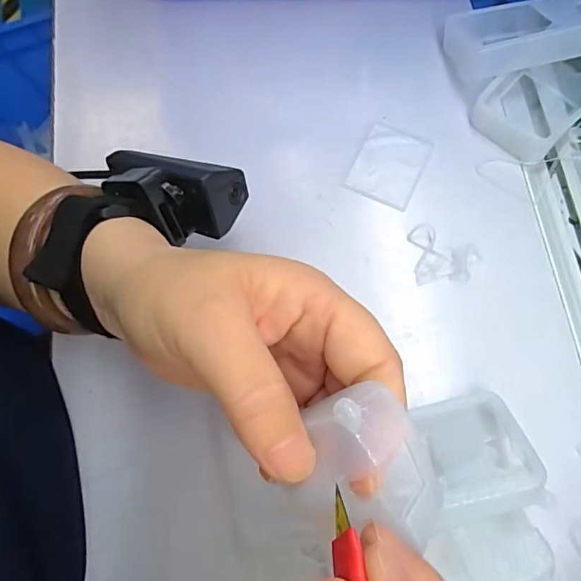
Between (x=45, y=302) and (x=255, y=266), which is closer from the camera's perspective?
(x=255, y=266)

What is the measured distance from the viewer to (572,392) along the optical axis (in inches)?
9.67

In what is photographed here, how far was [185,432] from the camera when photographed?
0.275m

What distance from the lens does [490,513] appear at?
0.208 metres

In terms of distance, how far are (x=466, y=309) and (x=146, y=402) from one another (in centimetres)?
19.2

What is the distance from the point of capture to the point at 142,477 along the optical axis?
26.7 centimetres

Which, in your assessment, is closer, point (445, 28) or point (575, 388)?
point (575, 388)

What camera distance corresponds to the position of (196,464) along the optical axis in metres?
0.271

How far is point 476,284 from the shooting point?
26.6 centimetres

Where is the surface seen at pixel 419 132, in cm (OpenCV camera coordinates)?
(8.5, -10.2, 29.4)

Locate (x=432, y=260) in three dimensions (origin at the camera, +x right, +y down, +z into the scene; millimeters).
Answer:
(86, -18, 272)

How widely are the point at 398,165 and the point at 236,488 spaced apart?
0.711ft

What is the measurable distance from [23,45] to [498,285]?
1.047 meters

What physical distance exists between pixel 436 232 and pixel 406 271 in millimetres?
30

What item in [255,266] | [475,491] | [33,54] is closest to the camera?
[255,266]

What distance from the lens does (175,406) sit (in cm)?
27.8

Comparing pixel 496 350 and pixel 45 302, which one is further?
pixel 496 350

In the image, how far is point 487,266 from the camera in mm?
268

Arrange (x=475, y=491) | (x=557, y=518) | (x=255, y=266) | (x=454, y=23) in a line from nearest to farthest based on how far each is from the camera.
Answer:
(x=255, y=266) → (x=475, y=491) → (x=557, y=518) → (x=454, y=23)

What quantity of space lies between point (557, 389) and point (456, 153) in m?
0.152

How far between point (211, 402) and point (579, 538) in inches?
8.11

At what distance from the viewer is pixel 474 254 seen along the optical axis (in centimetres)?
26.9

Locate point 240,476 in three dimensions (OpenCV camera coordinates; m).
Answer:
(-0.027, 0.105, 0.270)
